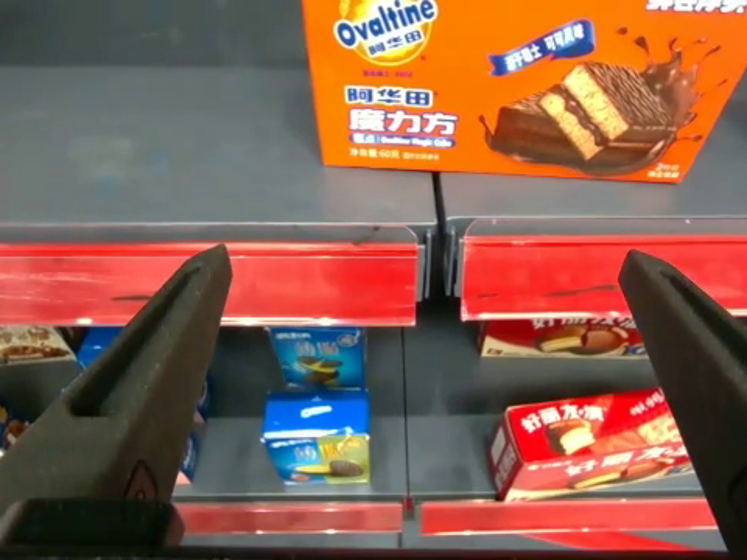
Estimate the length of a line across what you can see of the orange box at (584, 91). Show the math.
Real span ≈ 16.9 cm
Edge pixels: (315, 91), (730, 91)
Apparent span = 730 - 315 = 415 px
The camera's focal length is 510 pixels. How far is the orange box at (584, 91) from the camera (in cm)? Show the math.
Distance from the camera = focal length × real span / apparent span = 510 × 16.9 / 415 = 20.8 cm
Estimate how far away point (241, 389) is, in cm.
60.7
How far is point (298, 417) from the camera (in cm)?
47.4
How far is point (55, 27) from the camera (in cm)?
34.0
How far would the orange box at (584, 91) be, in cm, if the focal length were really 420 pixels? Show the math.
Distance from the camera = focal length × real span / apparent span = 420 × 16.9 / 415 = 17.1 cm
